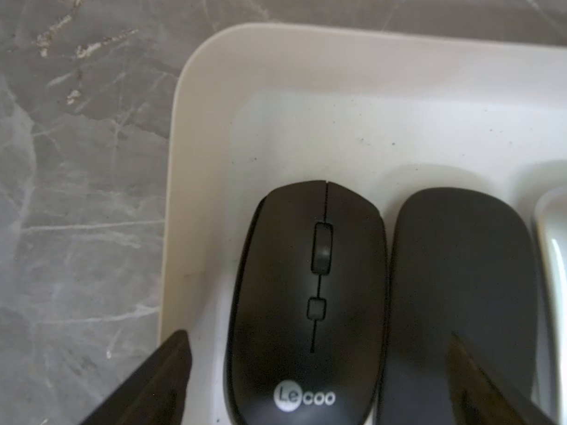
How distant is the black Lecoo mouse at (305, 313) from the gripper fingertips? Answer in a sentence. The gap is 1.4 centimetres.
